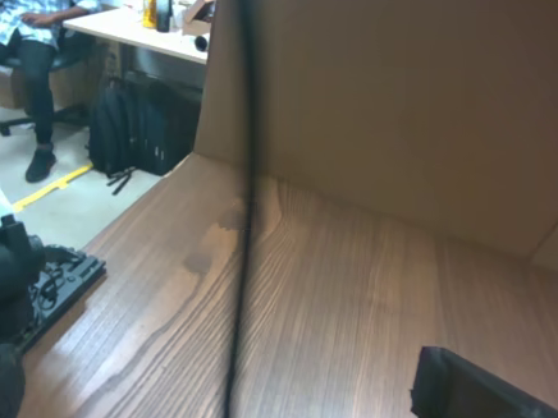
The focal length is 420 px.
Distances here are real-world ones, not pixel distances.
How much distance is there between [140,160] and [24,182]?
0.58m

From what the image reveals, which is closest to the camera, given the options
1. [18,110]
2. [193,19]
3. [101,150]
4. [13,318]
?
[13,318]

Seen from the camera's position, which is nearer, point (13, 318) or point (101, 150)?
point (13, 318)

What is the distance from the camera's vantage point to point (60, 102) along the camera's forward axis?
7.541ft

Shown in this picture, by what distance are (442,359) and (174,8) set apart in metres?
2.16

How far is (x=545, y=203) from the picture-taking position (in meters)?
0.76

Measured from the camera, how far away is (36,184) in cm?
189.7

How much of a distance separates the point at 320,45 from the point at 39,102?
177.9 cm

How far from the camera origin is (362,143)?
784 millimetres

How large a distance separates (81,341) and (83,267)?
10.6 cm

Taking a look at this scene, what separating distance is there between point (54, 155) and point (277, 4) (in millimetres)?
1784

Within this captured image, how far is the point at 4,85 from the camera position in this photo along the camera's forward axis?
2197 millimetres

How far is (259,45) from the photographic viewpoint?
2.458 ft

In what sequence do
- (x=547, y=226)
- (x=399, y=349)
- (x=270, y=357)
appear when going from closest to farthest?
(x=270, y=357) → (x=399, y=349) → (x=547, y=226)

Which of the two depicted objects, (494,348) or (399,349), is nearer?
(399,349)

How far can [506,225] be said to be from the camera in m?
0.79

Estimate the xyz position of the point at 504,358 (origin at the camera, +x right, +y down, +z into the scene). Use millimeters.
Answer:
(306, 205, 603)

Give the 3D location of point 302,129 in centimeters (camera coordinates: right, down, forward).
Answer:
(4.2, -15.0, 80.2)

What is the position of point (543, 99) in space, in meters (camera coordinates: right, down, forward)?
(0.398, -0.167, 0.684)

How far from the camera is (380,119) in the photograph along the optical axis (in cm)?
75.7

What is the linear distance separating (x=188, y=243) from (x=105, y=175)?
164.5 cm

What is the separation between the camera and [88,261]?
0.54m

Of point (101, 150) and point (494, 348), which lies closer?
point (494, 348)
